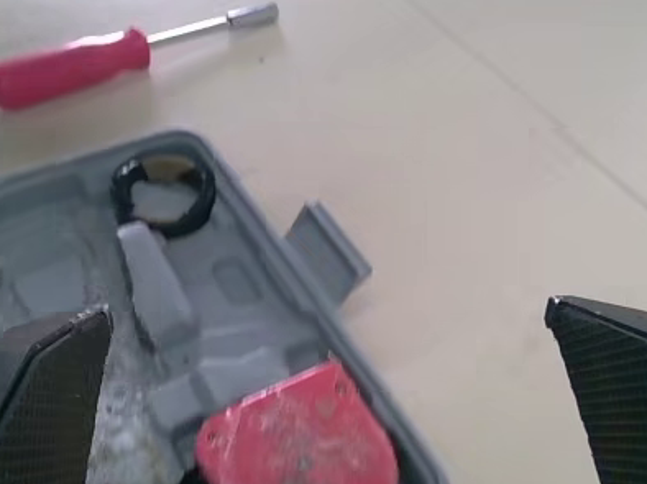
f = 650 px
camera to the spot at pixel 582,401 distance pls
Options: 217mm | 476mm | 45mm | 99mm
99mm
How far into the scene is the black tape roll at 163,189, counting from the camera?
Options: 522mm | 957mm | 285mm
285mm
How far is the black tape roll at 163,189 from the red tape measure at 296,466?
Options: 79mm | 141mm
141mm
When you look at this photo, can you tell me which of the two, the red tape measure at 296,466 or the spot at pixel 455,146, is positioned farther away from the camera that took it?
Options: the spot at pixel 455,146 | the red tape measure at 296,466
the spot at pixel 455,146
